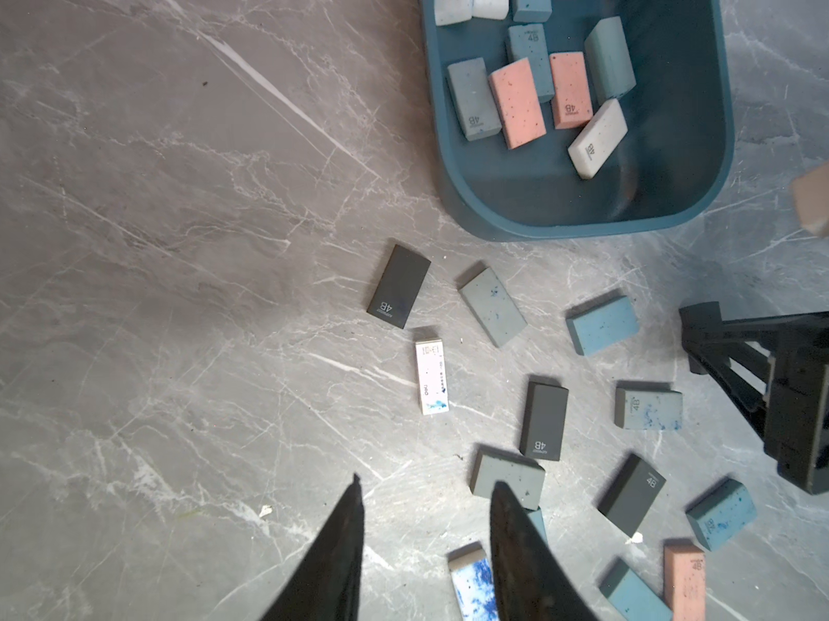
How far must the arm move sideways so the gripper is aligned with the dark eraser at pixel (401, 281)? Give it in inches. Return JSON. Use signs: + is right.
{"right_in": -0.7}
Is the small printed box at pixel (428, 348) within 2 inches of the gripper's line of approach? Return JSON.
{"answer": true}
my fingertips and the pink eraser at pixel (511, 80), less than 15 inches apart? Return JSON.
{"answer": true}
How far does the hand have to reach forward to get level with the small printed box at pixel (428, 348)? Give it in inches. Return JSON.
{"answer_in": 4.6}
